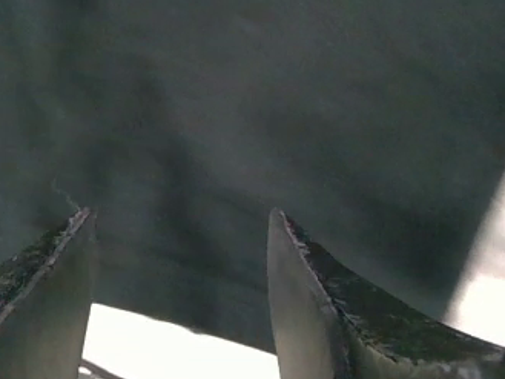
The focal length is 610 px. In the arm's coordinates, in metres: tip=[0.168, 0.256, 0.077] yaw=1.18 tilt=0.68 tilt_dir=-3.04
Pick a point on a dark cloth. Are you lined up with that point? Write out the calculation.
Dark cloth: at (214, 6)
Spot straight below the gripper: (257, 153)
Gap right in the image ≈ -0.016 m
Gap up in the image ≈ 0.050 m
Image right, in the arm's axes = (cos(yaw), sin(yaw)) = (cos(1.18), sin(1.18)) = (0.381, 0.925)
Image up, in the arm's axes = (-sin(yaw), cos(yaw)) = (-0.925, 0.381)
Move = gap right × image right + gap up × image up = -0.016 × (0.381, 0.925) + 0.050 × (-0.925, 0.381) = (-0.052, 0.004) m
Target = tip + move = (0.168, 0.256) + (-0.052, 0.004) = (0.116, 0.260) m
Distance to move = √((-0.052)² + 0.004²) = 0.052 m
Lined up (within 0.02 m)? 0.052 ≥ 0.02, so no
